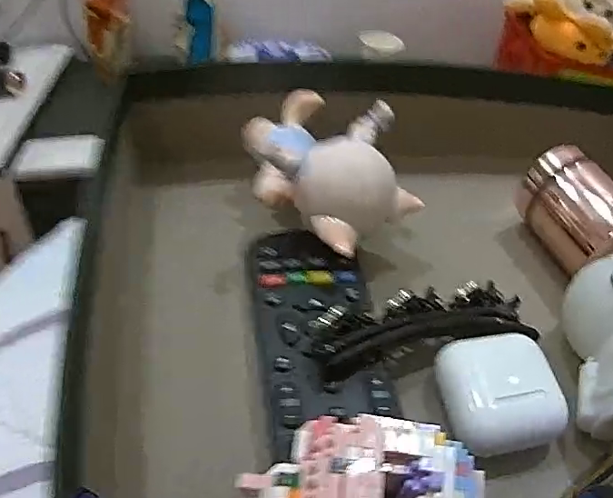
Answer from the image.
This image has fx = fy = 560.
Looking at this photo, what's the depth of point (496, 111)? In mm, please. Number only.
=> 273
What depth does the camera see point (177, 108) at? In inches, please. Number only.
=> 9.8
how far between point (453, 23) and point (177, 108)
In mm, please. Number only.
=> 930
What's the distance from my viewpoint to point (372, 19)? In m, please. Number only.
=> 1.017
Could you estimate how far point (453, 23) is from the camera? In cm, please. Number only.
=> 102.2
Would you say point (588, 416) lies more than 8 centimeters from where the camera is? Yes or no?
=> yes
